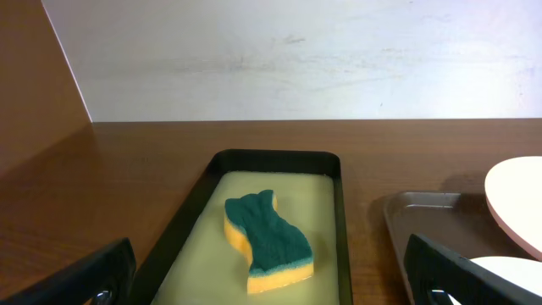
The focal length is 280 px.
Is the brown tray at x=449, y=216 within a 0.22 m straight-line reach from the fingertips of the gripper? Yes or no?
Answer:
No
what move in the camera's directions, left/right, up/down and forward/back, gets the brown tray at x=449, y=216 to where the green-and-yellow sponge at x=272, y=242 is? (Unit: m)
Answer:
left by 0.218 / down by 0.012 / back by 0.059
